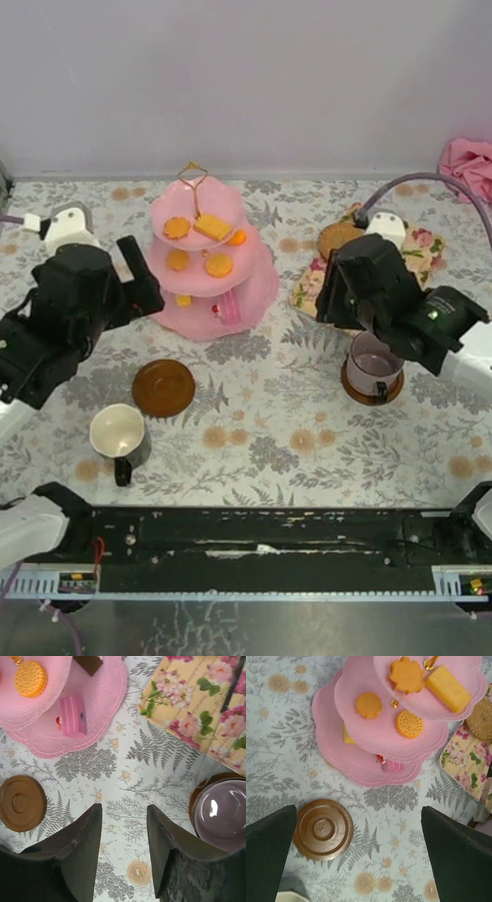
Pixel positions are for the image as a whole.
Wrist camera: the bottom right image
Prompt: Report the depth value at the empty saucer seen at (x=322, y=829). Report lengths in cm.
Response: 39.1 cm

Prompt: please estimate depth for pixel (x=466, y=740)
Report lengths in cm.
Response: 53.2 cm

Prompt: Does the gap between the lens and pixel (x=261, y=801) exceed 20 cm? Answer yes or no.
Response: Yes

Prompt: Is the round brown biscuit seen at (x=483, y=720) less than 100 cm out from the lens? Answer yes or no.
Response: Yes

